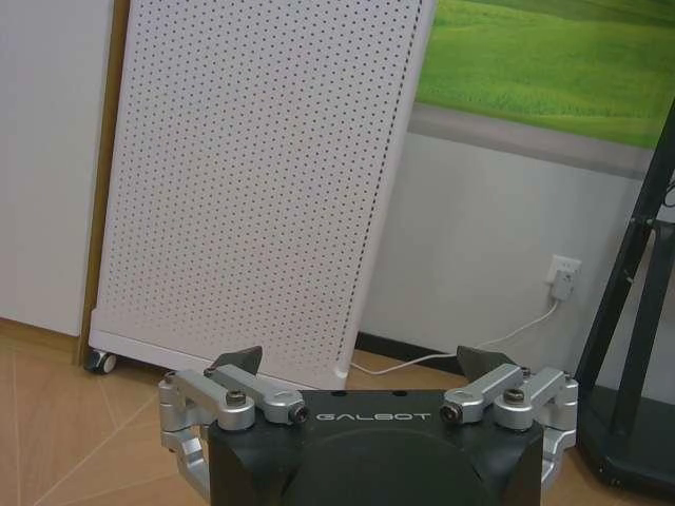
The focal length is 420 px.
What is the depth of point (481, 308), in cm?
127.2
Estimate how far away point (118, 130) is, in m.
0.795
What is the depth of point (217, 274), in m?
0.821
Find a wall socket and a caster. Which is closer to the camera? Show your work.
Wall socket: pixel (561, 263), depth ≈ 121.2 cm
Caster: pixel (101, 363), depth ≈ 88.0 cm
Comparison: 88.0 < 121.2
Closer: caster
